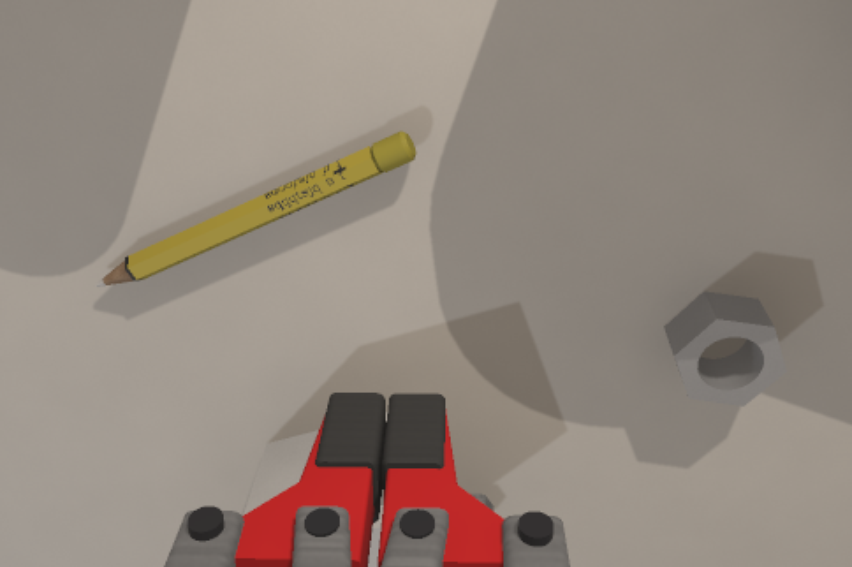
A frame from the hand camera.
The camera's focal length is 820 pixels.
- fingertips to the nut located at (733,368) (mm): 126
- required lateral move for the pencil located at (266,208): left
- tool-frame move to the surface at (638,92) (mm): right: 54, then up: 32, then forward: 83
- the surface at (83,291) separation from fingertips (mm): 131
- the pencil located at (266,208) depth estimate (mm): 207
